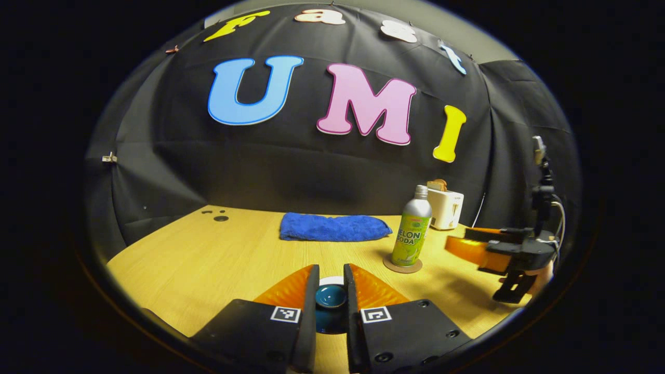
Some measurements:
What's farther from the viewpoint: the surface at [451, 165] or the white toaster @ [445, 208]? The surface at [451, 165].
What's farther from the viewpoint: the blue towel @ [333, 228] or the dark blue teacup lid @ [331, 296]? The blue towel.
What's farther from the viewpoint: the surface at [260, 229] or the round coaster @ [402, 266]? The surface at [260, 229].
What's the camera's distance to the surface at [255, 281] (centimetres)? 21.2 cm.
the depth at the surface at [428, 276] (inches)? 10.1 in.
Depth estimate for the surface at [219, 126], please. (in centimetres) 41.6 cm.
